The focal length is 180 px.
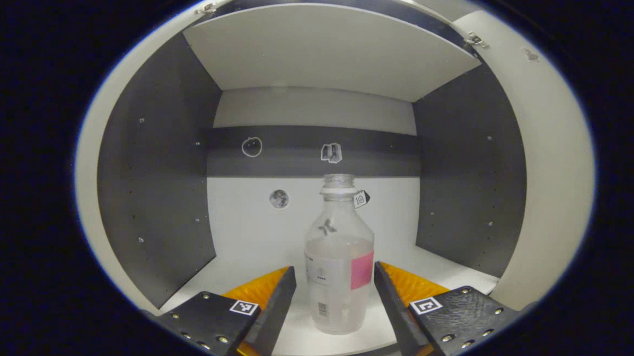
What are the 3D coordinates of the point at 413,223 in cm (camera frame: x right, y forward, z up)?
(24.6, 38.7, -13.3)

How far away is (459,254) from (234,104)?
1.982 feet

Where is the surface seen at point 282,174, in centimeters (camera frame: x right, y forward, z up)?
(-6.8, 34.4, 0.8)

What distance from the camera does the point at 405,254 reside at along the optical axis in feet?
1.150

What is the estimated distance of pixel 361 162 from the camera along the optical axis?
36.9cm

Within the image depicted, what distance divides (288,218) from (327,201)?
0.222m

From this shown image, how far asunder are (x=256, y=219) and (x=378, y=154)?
308 millimetres

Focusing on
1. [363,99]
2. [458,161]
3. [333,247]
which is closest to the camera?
[333,247]

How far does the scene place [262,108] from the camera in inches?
13.47

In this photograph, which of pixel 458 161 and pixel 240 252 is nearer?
pixel 458 161

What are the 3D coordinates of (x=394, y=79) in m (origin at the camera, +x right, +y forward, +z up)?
(0.165, 0.300, 0.248)

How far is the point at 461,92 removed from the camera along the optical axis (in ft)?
0.724

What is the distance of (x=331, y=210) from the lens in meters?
0.141

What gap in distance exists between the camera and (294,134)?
35.0 cm

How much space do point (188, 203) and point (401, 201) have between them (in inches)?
17.82

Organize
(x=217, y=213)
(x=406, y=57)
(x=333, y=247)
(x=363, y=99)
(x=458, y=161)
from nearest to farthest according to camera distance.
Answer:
(x=333, y=247) < (x=406, y=57) < (x=458, y=161) < (x=217, y=213) < (x=363, y=99)

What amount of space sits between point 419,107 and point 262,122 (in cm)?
39.6

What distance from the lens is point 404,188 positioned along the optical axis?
0.384 meters

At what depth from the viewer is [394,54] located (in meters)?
0.215

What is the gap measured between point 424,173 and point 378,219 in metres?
0.175

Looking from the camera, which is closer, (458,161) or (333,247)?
(333,247)

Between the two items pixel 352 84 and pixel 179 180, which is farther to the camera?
pixel 352 84

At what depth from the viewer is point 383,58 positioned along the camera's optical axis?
233 mm
